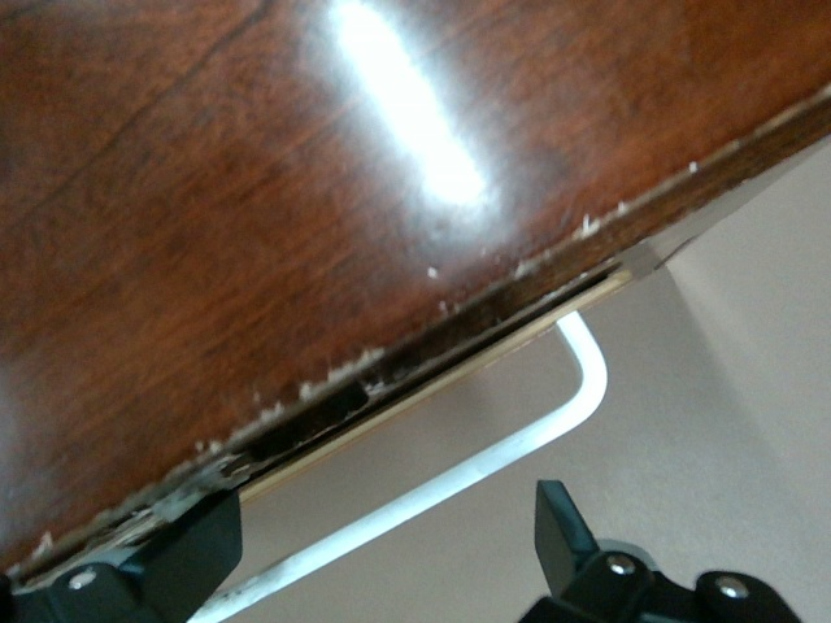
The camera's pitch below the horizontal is 77 deg.
